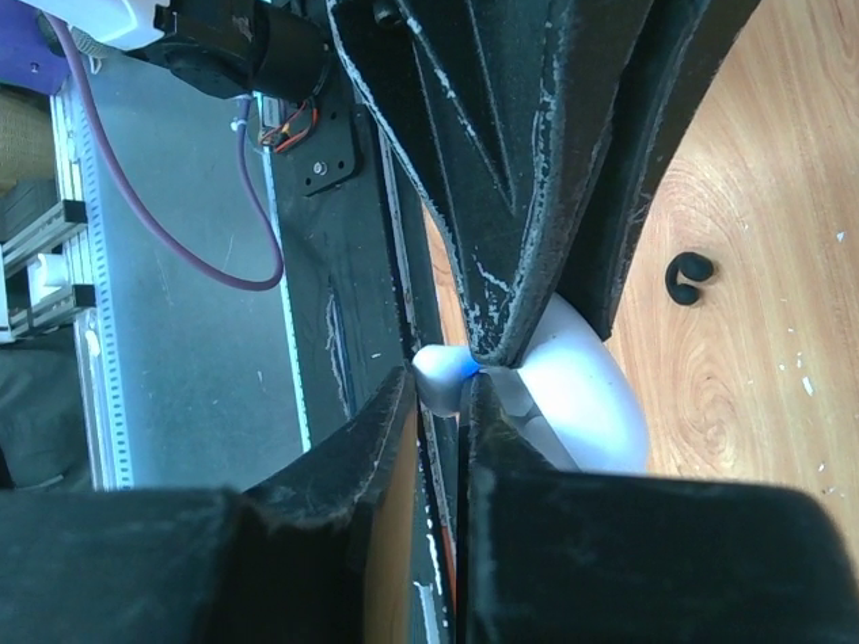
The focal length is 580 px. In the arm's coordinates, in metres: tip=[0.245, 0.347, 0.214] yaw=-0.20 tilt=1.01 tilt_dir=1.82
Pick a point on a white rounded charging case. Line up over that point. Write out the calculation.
White rounded charging case: pixel (593, 401)
Where the gripper would land: (658, 344)
Offset right in the picture ≈ 0.048 m (measured parallel to the ground, though from here the point appears left of the landing spot)
Offset up in the picture ≈ 0.001 m
Picture right, in the arm's axes = (cos(yaw), sin(yaw)) = (cos(-0.20), sin(-0.20)) = (0.980, -0.199)
Picture up, in the arm's axes = (-sin(yaw), cos(yaw)) = (0.199, 0.980)
Move = offset right × picture right + offset up × picture up = 0.048 × (0.980, -0.199) + 0.001 × (0.199, 0.980) = (0.047, -0.009) m
New position = tip + move = (0.245, 0.347) + (0.047, -0.009) = (0.292, 0.338) m
Length of the move = √(0.047² + (-0.009)²) = 0.048 m
Lined up before moving (within 0.02 m)? 0.048 ≥ 0.02, so no
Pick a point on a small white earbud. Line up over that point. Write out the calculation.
Small white earbud: pixel (440, 374)
Where the gripper would land: (658, 344)
Offset right in the picture ≈ 0.008 m (measured parallel to the ground, though from here the point appears left of the landing spot)
Offset up in the picture ≈ 0.005 m (measured parallel to the ground, though from here the point appears below the landing spot)
Picture right, in the arm's axes = (cos(yaw), sin(yaw)) = (cos(-0.20), sin(-0.20)) = (0.980, -0.199)
Picture up, in the arm's axes = (-sin(yaw), cos(yaw)) = (0.199, 0.980)
Move = offset right × picture right + offset up × picture up = 0.008 × (0.980, -0.199) + 0.005 × (0.199, 0.980) = (0.009, 0.003) m
New position = tip + move = (0.245, 0.347) + (0.009, 0.003) = (0.254, 0.350) m
Length of the move = √(0.009² + 0.003²) = 0.009 m
Lined up before moving (within 0.02 m)? 0.009 < 0.02, so yes
